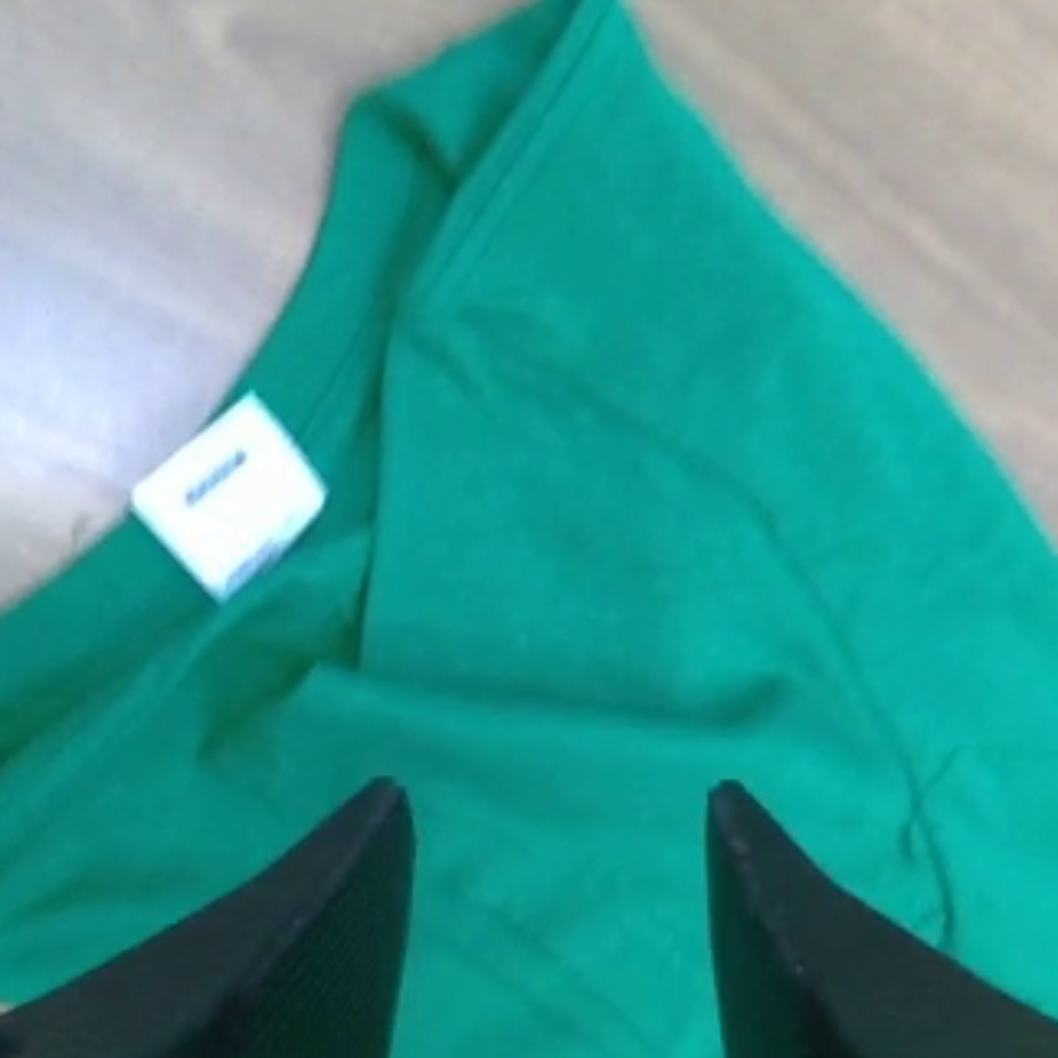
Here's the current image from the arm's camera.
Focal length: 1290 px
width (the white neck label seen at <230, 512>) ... 3.3 centimetres
